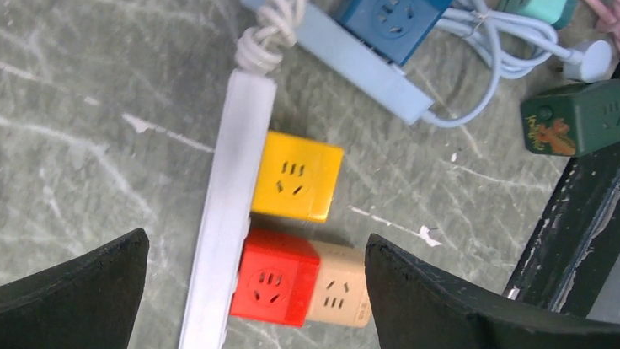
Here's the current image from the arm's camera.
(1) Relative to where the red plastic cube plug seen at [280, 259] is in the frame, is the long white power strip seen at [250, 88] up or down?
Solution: up
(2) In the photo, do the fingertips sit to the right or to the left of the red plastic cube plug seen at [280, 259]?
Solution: left
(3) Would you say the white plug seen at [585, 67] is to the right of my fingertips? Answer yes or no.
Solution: Yes.
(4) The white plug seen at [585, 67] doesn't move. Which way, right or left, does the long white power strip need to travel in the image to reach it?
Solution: right
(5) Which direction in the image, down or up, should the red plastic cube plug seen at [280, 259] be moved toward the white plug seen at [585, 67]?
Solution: up
